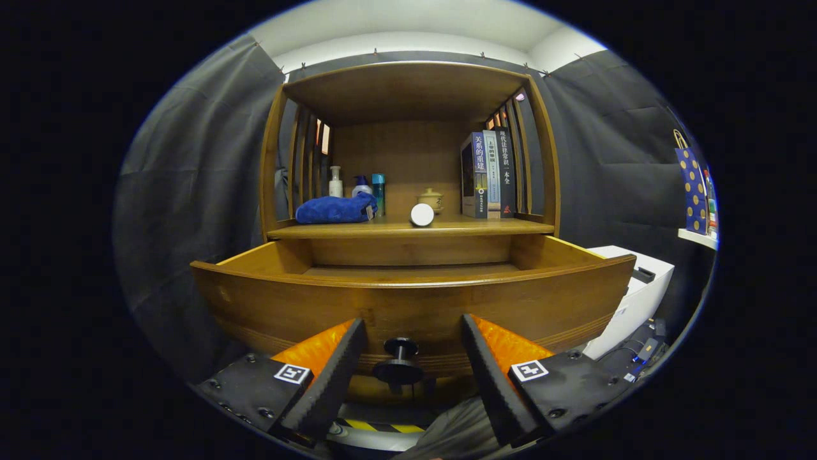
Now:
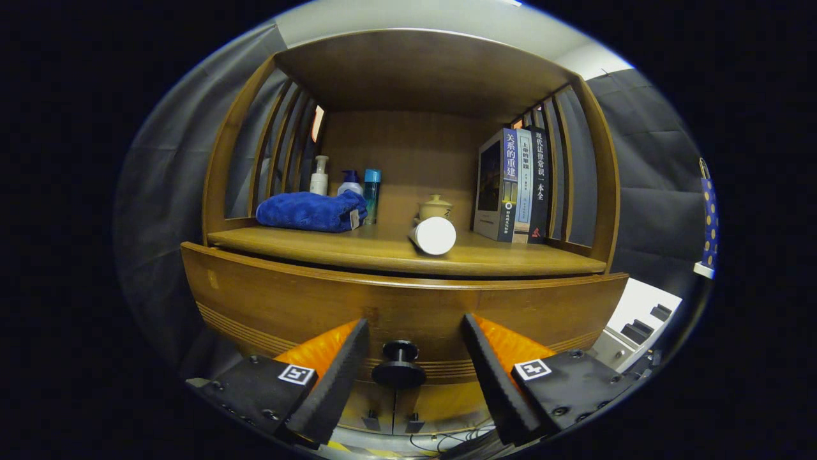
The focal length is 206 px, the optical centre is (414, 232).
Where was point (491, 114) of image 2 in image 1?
[468, 116]
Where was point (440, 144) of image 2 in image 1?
[429, 147]
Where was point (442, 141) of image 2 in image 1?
[430, 144]
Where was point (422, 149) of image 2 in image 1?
[415, 153]
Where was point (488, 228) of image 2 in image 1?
[470, 209]
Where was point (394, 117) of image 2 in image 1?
[388, 128]
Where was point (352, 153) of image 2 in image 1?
[358, 161]
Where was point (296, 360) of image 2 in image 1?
on the gripper
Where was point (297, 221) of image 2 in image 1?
[330, 217]
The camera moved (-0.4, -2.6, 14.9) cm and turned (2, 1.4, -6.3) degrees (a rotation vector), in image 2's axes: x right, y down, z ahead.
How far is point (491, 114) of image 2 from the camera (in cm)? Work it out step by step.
Match in image 1: (468, 116)
Lens distortion: too large to triangulate
Estimated depth ≈ 51.1 cm
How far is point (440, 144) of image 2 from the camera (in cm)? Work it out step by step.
Match in image 1: (429, 147)
Lens distortion: too large to triangulate
Estimated depth ≈ 55.5 cm
